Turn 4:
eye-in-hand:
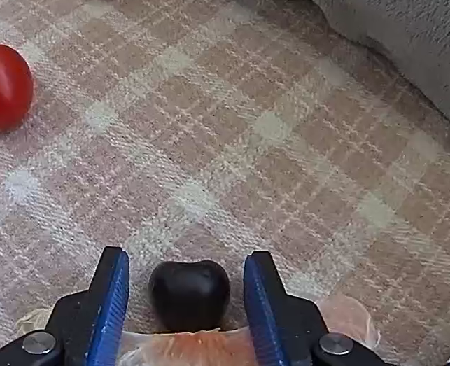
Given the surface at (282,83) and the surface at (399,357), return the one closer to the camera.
Looks like the surface at (399,357).
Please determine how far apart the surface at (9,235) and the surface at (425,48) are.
approx 161mm
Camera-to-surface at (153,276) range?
Somewhere near 123mm.
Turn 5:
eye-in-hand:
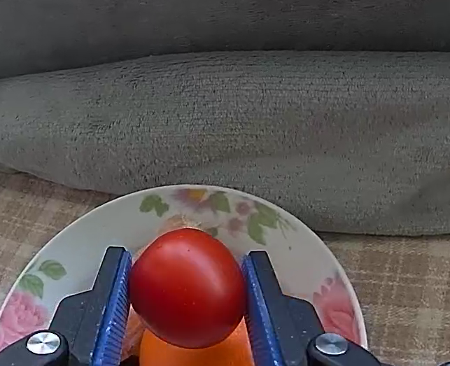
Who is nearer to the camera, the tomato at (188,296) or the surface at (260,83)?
Looks like the tomato at (188,296).
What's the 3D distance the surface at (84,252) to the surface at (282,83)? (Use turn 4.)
About 96mm, straight-line.
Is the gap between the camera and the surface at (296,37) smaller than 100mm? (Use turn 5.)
no
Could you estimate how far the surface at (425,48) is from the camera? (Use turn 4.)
Roughly 137mm from the viewpoint.
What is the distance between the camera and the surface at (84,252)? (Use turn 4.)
I'd say 135mm.
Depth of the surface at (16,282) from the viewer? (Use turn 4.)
Roughly 129mm from the viewpoint.
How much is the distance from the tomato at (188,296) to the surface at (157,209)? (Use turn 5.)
I get 123mm.
